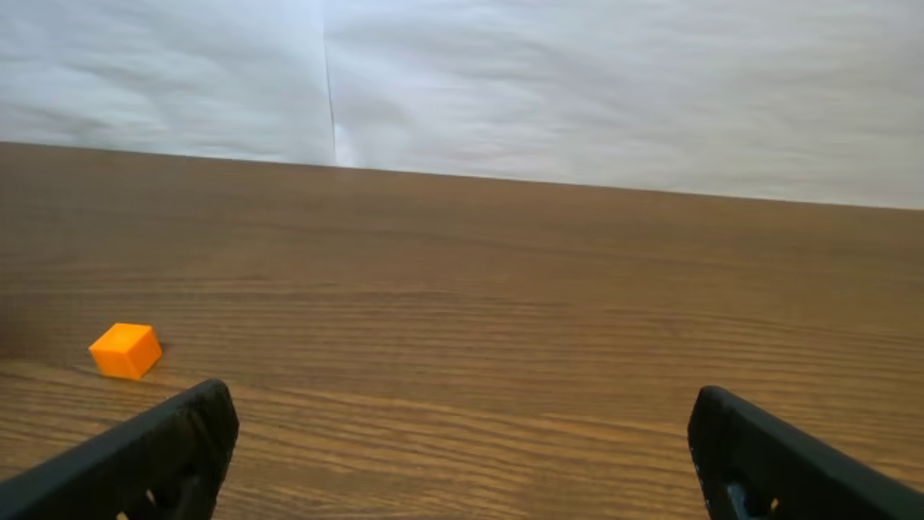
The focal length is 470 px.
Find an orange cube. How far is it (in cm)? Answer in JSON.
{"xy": [126, 348], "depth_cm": 31.2}
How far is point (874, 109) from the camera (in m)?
0.54
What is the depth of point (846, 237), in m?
0.54
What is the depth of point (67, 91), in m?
0.63
